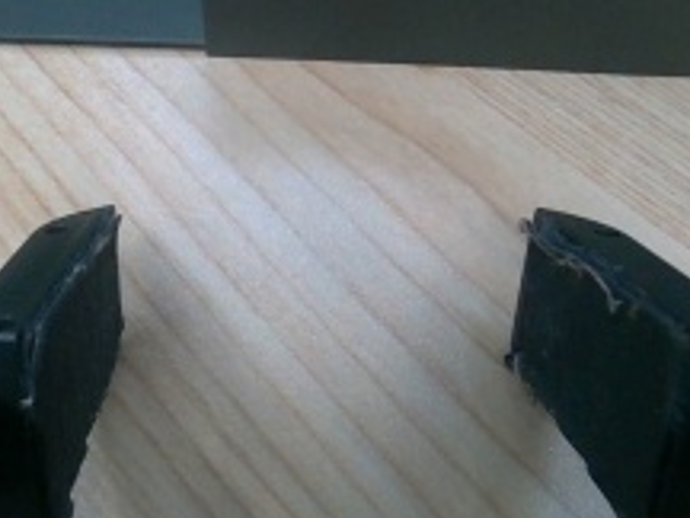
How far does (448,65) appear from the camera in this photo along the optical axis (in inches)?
5.40

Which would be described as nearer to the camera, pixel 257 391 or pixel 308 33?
pixel 257 391

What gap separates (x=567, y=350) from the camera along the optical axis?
0.08 metres

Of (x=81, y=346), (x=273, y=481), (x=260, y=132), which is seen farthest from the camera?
(x=260, y=132)

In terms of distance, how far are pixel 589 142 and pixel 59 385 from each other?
104mm

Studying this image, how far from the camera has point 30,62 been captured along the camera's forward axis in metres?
0.13

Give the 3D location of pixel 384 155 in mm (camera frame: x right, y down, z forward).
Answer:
(7, -19, 126)

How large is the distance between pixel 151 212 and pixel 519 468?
0.228 feet

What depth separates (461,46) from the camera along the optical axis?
5.22 inches

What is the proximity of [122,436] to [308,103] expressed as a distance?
0.07 m

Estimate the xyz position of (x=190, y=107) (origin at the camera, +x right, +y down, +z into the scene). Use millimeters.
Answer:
(-29, -28, 127)

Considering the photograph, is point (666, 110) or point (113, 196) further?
point (666, 110)

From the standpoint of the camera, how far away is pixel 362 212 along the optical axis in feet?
0.39

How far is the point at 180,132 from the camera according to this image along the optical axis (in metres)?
0.12

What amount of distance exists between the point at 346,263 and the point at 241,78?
0.04 metres

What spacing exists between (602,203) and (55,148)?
0.318 feet

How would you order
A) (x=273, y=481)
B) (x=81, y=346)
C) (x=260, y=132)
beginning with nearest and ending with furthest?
(x=81, y=346) → (x=273, y=481) → (x=260, y=132)

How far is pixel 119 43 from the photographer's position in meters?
0.13

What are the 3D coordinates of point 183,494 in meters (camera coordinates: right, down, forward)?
(-0.023, 0.033, 0.096)

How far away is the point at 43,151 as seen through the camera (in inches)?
4.67

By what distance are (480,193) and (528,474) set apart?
4.7 centimetres

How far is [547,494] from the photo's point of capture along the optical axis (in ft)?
0.34
